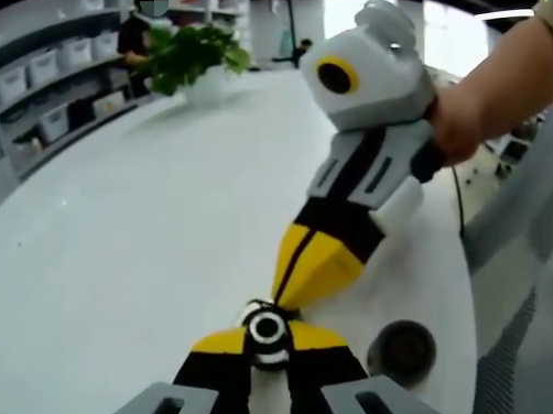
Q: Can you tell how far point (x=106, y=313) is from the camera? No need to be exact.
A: 14cm.
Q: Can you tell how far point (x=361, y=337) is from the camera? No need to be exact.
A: 13cm.
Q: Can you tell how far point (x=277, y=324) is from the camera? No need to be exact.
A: 12cm.
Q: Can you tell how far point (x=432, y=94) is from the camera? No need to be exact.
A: 12cm.
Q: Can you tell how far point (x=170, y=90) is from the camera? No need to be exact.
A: 61cm.
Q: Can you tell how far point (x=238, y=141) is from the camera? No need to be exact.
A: 39cm.
